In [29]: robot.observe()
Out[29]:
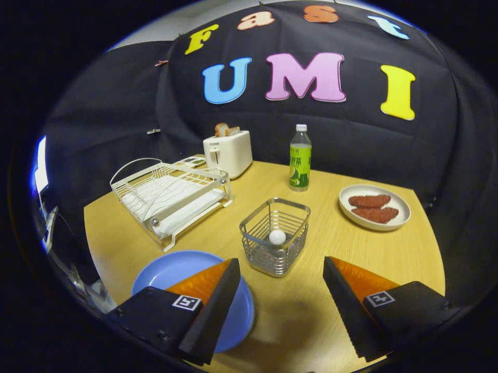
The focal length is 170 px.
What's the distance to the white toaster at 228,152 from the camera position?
Estimated at 53.0 cm.
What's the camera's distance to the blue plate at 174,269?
The camera is 23.5 cm from the blue plate at 174,269.
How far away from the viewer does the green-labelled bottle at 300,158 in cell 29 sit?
42.3 cm or so.
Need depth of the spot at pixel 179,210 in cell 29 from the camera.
The camera is 41.3 cm from the spot at pixel 179,210 in cell 29.
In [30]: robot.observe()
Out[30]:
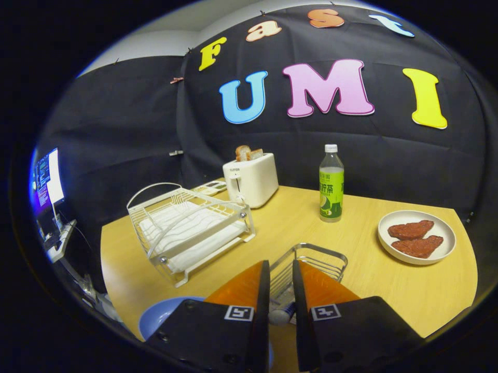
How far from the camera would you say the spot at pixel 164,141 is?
Approximately 100.5 cm.
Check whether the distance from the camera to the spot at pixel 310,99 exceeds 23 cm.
yes
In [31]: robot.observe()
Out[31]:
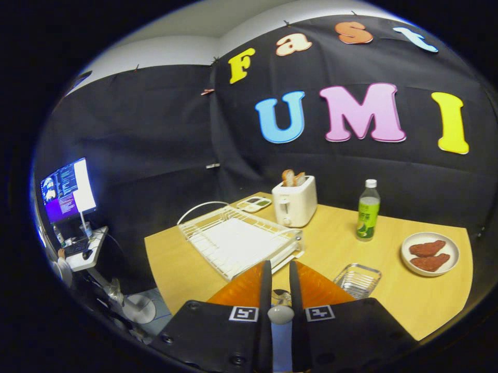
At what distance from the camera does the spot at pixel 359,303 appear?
Estimated at 5.1 cm.
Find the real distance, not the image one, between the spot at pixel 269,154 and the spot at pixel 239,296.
The distance is about 88.3 cm.
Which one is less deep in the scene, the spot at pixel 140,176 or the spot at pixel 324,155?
The spot at pixel 324,155 is closest.
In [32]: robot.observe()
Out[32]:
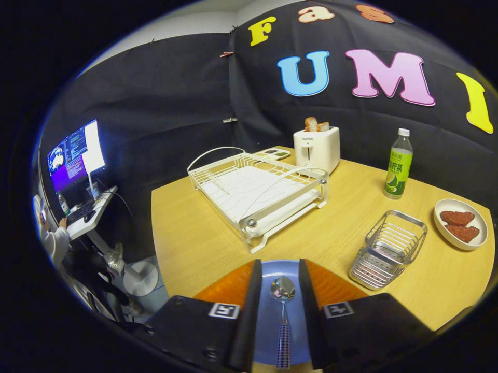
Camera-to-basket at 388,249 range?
Roughly 20.5 cm.
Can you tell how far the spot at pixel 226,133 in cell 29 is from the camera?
The spot at pixel 226,133 in cell 29 sits about 56.7 cm away.
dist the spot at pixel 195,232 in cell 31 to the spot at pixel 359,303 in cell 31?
They're about 67.6 cm apart.
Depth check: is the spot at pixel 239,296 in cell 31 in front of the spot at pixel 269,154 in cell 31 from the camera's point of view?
yes
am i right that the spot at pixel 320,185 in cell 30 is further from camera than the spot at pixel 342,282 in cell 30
yes
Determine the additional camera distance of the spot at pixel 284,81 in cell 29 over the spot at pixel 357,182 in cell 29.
About 8.6 cm.
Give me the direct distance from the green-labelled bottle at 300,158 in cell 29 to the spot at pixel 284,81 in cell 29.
They're about 44.5 cm apart.
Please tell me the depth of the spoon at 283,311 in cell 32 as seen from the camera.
Its depth is about 15.7 cm.
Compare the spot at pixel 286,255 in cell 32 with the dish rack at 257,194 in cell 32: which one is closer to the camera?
Going with the spot at pixel 286,255 in cell 32.
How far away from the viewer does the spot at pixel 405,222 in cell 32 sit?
The spot at pixel 405,222 in cell 32 sits about 24.0 cm away.
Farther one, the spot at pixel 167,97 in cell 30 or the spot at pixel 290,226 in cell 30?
The spot at pixel 167,97 in cell 30 is further away.
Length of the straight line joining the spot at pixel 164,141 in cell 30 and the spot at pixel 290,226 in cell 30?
Around 101.8 cm.
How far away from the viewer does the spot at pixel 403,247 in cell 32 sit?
Maybe 19.0 cm.
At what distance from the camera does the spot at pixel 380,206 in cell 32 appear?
Approximately 31.5 cm.
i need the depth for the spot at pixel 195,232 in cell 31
About 65.0 cm.
